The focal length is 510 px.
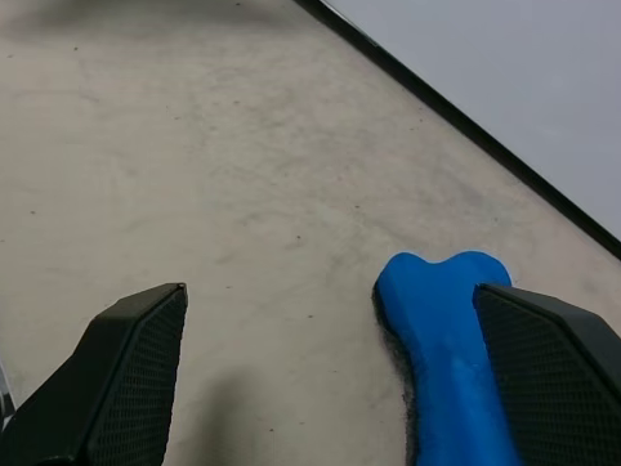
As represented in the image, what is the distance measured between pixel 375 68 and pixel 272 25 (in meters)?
0.055

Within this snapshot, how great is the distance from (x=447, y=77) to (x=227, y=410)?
17.2cm

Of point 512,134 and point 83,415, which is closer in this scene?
point 83,415

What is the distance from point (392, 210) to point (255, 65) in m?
0.092

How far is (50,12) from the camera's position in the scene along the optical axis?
21.2 centimetres

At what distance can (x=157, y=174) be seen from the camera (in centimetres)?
17.6

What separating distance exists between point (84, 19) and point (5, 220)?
113mm

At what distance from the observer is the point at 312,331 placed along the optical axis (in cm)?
15.6

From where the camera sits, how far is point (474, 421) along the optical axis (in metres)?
0.120

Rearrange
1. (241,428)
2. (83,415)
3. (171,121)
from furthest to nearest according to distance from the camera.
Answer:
(171,121) > (241,428) > (83,415)

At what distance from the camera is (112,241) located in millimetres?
153

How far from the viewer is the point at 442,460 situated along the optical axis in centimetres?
11.9

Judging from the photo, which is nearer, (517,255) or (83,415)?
(83,415)

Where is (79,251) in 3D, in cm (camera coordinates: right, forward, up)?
(-6.9, 14.7, -0.6)

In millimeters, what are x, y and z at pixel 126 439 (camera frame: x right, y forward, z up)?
(-25, 66, -28)

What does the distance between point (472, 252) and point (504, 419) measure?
0.054 metres

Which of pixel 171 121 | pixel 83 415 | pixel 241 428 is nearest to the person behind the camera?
pixel 83 415

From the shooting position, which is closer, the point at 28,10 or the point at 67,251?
the point at 67,251

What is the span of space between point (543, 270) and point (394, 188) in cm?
6.6

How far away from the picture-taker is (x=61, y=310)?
134 millimetres

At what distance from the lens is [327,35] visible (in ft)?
0.856

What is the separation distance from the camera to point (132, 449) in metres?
0.068

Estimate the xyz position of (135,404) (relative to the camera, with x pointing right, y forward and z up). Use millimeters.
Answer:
(-25, 70, -24)
